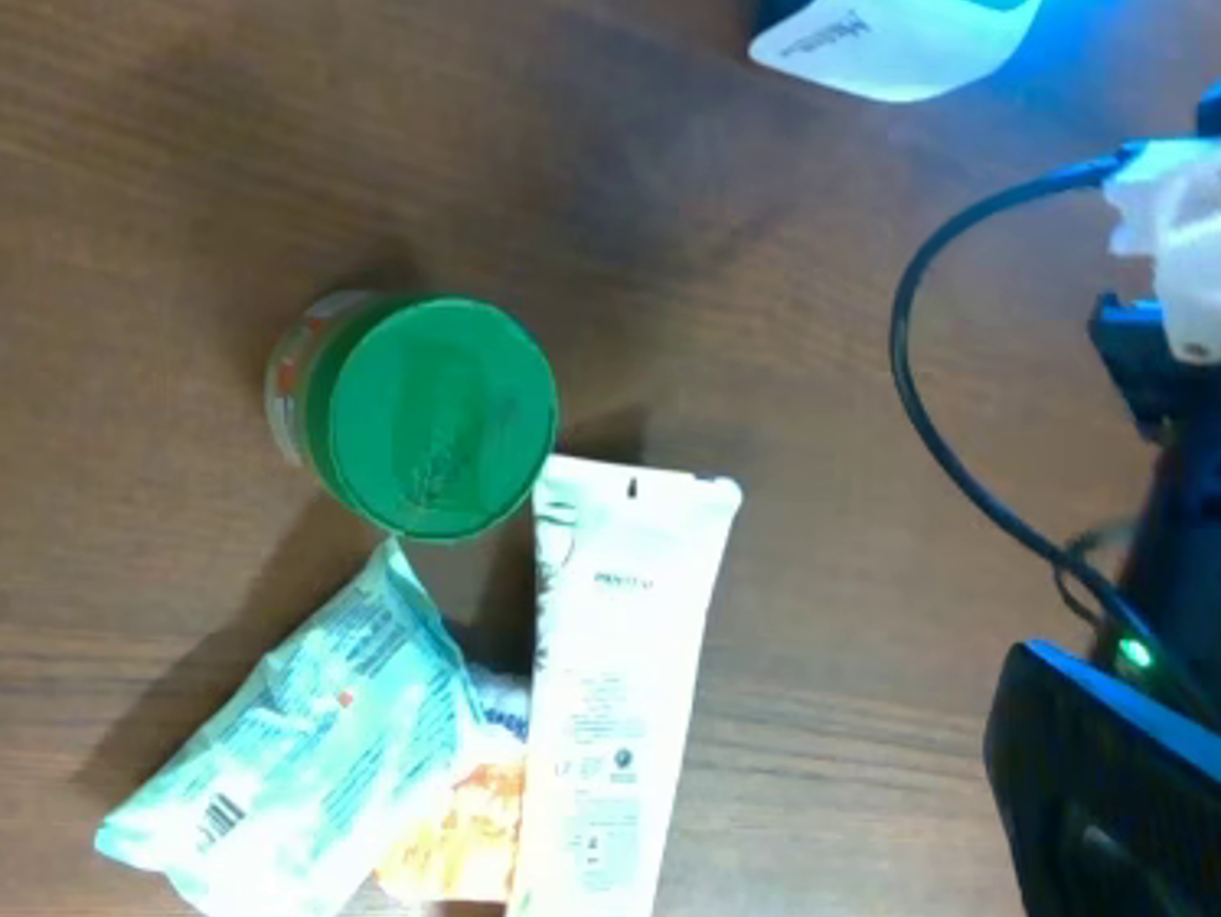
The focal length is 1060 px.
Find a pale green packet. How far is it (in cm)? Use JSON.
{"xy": [321, 761], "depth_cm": 33.2}
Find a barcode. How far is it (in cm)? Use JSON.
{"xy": [220, 820], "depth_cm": 32.8}
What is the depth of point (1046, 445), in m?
0.494
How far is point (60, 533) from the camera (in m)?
0.331
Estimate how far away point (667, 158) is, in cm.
40.9
